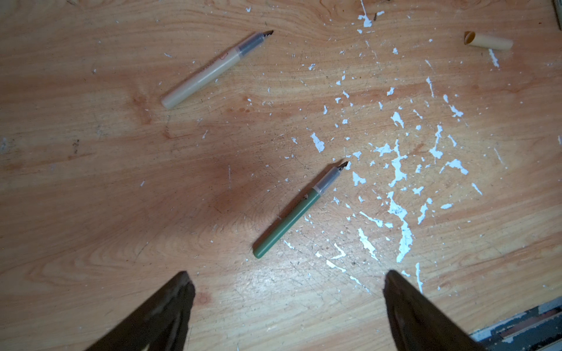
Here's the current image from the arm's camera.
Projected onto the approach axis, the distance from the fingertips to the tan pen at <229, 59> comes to 142 mm.
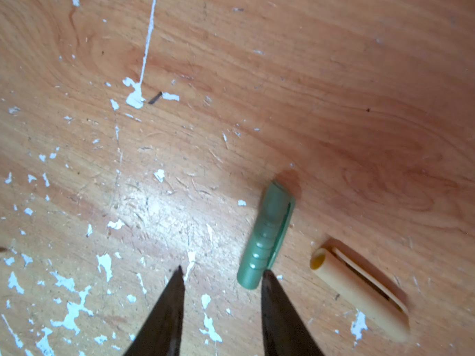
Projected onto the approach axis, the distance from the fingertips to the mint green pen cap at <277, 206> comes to 34 mm.
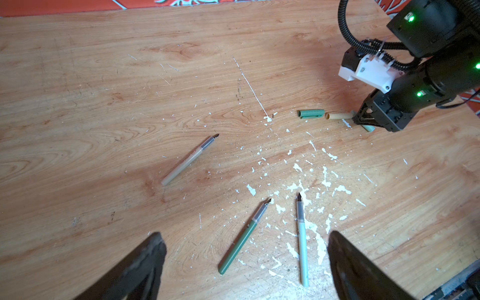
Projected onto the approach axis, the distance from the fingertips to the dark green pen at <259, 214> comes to 130 mm.
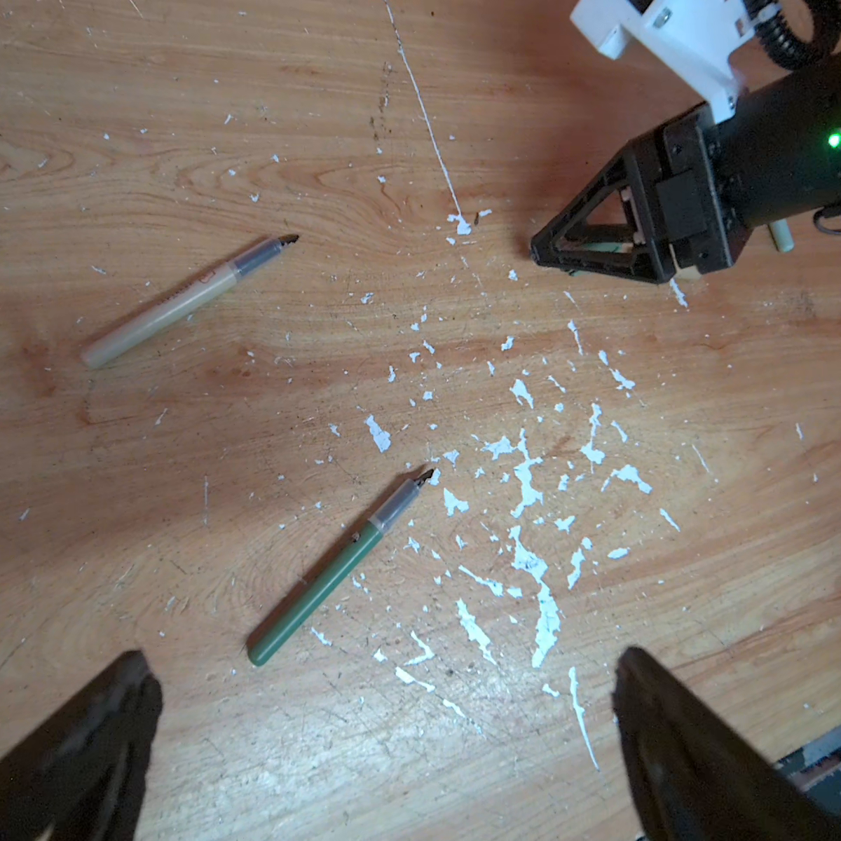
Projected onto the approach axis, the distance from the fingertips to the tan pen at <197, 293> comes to 171 mm.
